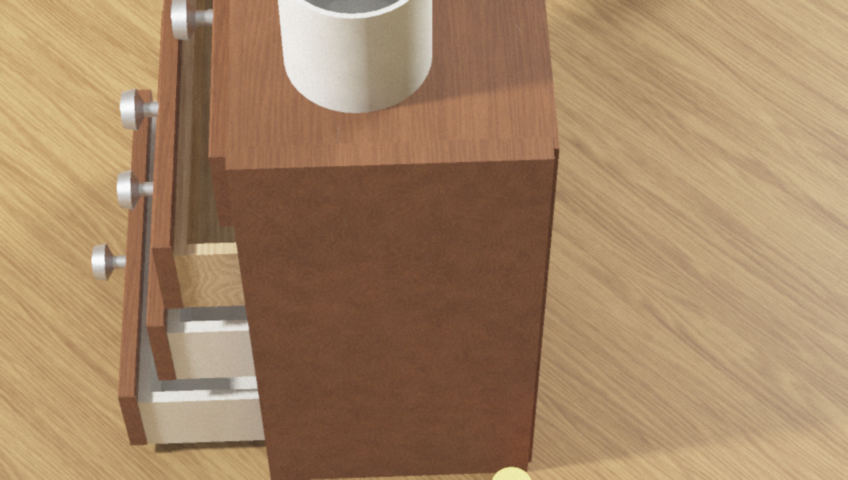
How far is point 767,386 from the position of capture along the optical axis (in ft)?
4.708

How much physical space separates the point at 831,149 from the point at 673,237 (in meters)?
0.157

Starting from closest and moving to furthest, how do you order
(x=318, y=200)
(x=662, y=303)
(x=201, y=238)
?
(x=318, y=200) → (x=201, y=238) → (x=662, y=303)

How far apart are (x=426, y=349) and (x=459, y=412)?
0.284 feet

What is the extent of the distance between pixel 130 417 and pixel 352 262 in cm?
27.2

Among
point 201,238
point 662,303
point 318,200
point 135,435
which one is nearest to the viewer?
point 318,200

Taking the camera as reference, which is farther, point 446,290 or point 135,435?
point 135,435

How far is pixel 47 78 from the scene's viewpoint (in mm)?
1601

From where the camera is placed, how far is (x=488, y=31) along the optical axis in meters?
1.140

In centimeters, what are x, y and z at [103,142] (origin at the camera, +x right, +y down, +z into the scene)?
(-25.6, -7.8, 156.3)

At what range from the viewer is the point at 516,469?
1.307 meters

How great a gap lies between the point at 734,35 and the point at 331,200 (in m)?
0.617

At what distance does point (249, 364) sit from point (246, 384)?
11.2cm

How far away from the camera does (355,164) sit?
108.6 centimetres

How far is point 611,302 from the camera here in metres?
1.477

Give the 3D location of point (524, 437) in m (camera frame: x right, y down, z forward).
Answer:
(0.070, 0.137, 1.353)

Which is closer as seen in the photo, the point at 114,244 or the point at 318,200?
the point at 318,200

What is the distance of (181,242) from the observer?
1.202m

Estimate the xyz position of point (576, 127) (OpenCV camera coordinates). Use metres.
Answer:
(0.122, -0.090, 1.571)

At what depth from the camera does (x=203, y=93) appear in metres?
1.340

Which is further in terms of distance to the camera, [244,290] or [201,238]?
[201,238]

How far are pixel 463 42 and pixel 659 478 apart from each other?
41.0cm

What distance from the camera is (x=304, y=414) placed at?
1.315 m
